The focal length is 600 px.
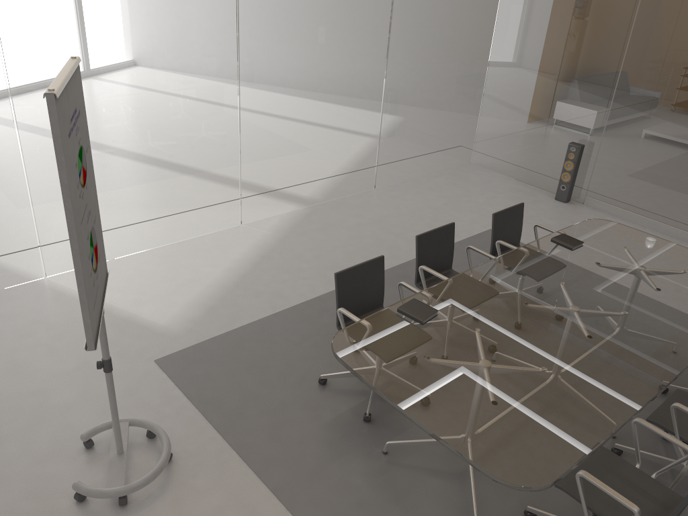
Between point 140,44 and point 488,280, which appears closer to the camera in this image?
point 488,280

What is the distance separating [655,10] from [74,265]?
615cm

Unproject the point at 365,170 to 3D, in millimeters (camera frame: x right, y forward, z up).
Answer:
(254, 6929, 1020)

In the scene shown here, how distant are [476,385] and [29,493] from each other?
2338 mm

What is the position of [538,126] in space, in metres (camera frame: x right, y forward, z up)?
(2.40, 7.35, 1.62)

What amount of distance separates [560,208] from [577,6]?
88.4 inches

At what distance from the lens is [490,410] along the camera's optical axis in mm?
2770

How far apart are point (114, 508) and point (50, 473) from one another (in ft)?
1.49

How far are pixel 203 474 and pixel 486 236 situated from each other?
394cm

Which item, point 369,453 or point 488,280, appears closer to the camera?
point 369,453

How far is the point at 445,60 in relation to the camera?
709 centimetres

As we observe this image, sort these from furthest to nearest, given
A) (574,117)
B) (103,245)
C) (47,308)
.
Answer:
1. (574,117)
2. (47,308)
3. (103,245)

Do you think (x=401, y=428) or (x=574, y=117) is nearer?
(x=401, y=428)

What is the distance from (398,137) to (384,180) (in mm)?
536

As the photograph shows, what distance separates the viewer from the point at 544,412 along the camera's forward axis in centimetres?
278

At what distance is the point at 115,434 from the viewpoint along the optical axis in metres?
3.11

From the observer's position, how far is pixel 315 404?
3.77 metres

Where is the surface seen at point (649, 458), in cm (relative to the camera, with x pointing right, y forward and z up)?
(177, 345, -116)

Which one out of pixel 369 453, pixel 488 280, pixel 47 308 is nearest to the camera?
pixel 369 453

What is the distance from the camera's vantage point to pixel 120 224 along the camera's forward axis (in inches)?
202

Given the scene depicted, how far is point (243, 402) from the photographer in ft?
12.3

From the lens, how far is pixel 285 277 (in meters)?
5.15

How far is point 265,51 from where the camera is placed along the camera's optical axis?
17.8 ft
